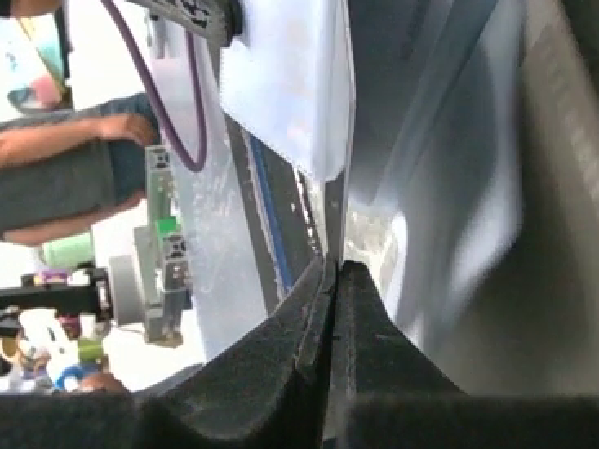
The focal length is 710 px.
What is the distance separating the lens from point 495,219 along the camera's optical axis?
146 millimetres

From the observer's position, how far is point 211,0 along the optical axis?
6.76 inches

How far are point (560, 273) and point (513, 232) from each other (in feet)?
0.043

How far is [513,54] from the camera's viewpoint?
139 millimetres

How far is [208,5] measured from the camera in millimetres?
174

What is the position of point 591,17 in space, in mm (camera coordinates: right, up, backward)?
(56, 40, -130)

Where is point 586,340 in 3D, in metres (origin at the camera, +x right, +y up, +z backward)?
(0.055, -0.022, -0.131)

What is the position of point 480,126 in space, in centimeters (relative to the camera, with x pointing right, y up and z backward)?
(3.9, 2.1, -14.9)

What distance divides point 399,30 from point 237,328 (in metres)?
0.445

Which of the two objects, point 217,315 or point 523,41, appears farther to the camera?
point 217,315

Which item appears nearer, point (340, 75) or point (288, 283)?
point (340, 75)

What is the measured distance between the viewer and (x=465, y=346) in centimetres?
17.0

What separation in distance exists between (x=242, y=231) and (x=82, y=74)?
2.818 m

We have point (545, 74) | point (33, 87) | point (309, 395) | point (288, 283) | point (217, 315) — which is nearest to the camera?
point (309, 395)

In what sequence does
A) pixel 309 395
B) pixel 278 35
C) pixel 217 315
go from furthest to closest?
pixel 217 315
pixel 278 35
pixel 309 395

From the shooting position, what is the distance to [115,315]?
3.711 feet

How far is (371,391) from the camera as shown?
81 mm

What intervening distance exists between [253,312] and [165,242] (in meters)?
0.396

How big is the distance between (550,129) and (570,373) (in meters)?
0.048

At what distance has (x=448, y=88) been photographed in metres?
0.157

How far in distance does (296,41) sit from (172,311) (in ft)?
3.134

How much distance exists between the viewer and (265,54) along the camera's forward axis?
0.171 metres

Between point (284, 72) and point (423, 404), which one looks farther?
point (284, 72)
